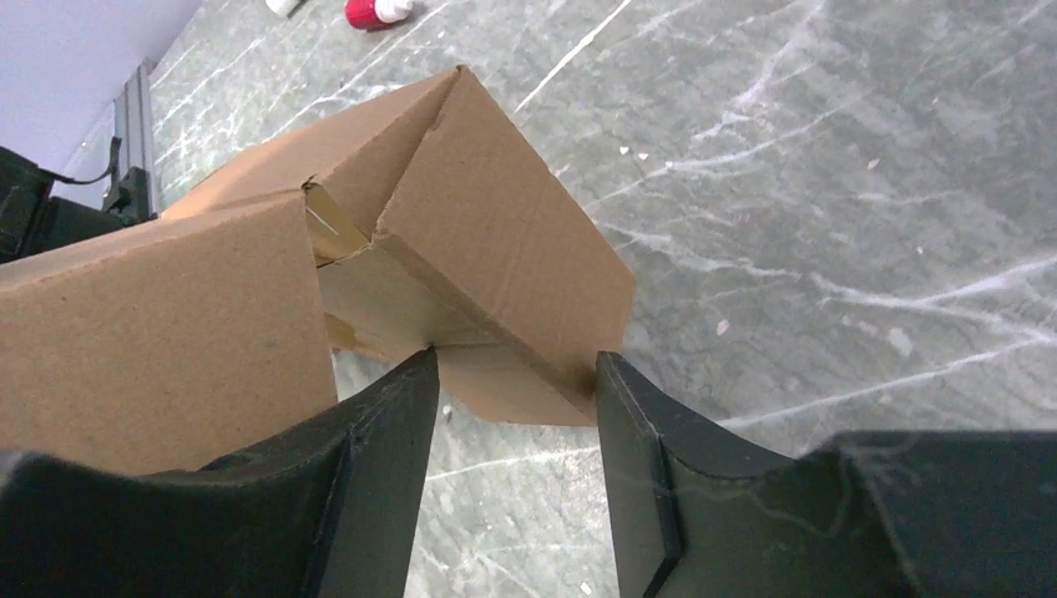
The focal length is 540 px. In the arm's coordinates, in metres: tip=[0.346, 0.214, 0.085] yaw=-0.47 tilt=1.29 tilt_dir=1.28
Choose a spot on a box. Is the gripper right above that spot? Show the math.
Box: pixel (471, 267)
Spot straight below the gripper: (517, 364)
Offset right in the picture ≈ 0.006 m, after correcting for the viewing angle (in raw pixels, the point is left of the landing spot)
Offset up in the picture ≈ 0.017 m
Picture right, in the arm's axes = (cos(yaw), sin(yaw)) = (cos(-0.47), sin(-0.47)) = (0.892, -0.453)
Picture up, in the arm's axes = (-sin(yaw), cos(yaw)) = (0.453, 0.892)
Move = offset right × picture right + offset up × picture up = 0.006 × (0.892, -0.453) + 0.017 × (0.453, 0.892) = (0.013, 0.012) m
Target = tip + move = (0.346, 0.214) + (0.013, 0.012) = (0.359, 0.226) m
Length of the move = √(0.013² + 0.012²) = 0.018 m
Lined up (within 0.02 m)? 0.018 < 0.02, so yes
